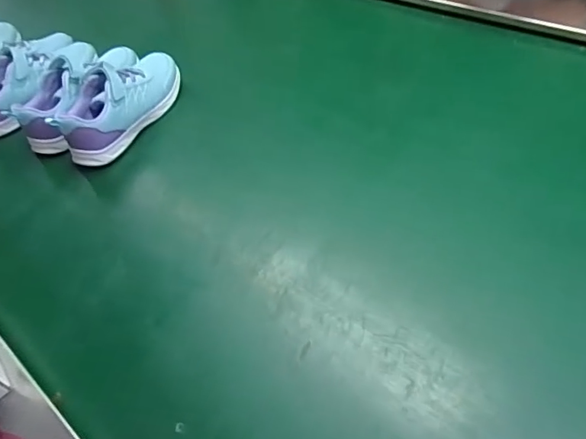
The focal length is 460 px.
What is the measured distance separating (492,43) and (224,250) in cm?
52.6

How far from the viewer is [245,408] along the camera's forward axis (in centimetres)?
41.4

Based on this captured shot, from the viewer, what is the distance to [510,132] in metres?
0.597

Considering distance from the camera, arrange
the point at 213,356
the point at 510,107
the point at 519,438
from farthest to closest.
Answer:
the point at 510,107
the point at 213,356
the point at 519,438

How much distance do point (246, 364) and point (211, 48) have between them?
61.0 centimetres

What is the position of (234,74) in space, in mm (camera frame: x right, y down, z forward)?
(-97, -239, 753)

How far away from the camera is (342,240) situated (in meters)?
0.512

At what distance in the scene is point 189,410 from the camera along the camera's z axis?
0.419 metres

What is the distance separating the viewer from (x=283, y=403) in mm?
411

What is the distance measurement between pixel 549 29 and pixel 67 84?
2.353 feet

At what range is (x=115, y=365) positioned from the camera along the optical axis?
0.456 metres

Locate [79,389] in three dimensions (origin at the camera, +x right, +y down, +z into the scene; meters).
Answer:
(-0.209, 0.166, 0.446)

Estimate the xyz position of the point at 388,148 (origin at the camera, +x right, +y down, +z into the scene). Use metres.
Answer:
(0.124, -0.093, 0.592)

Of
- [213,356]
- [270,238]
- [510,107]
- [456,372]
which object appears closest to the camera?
[456,372]

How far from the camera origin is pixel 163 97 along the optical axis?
69.4cm

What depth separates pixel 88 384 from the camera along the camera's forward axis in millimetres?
447

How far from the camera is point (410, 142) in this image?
1.949ft

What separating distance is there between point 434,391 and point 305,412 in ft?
0.374

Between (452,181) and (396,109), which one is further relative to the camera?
(396,109)

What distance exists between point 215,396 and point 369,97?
1.550ft

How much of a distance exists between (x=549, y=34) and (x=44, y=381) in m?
0.800

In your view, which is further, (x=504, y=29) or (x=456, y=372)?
(x=504, y=29)

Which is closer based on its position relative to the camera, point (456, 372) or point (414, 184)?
point (456, 372)
